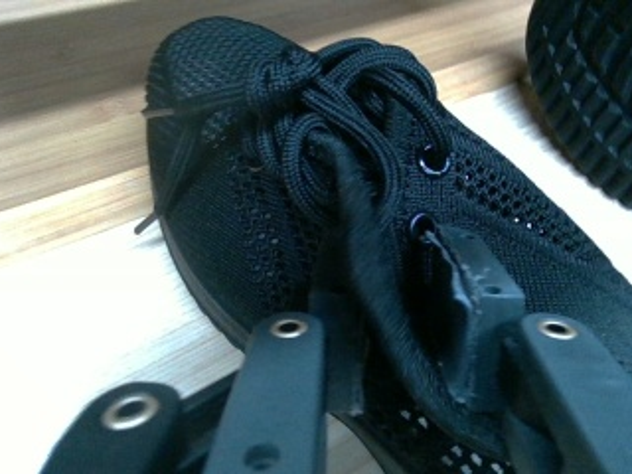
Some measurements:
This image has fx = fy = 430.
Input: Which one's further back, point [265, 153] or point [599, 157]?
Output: Point [599, 157].
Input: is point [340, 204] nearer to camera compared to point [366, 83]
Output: Yes.
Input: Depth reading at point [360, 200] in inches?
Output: 3.8 inches.
